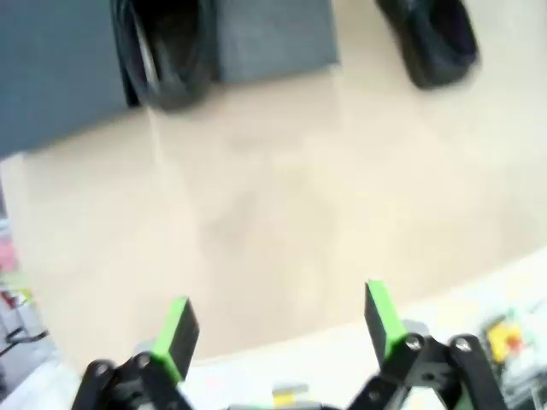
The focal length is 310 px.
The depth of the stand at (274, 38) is 28.0 cm.
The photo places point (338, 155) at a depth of 36.7 cm.
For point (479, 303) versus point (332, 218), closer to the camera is point (332, 218).
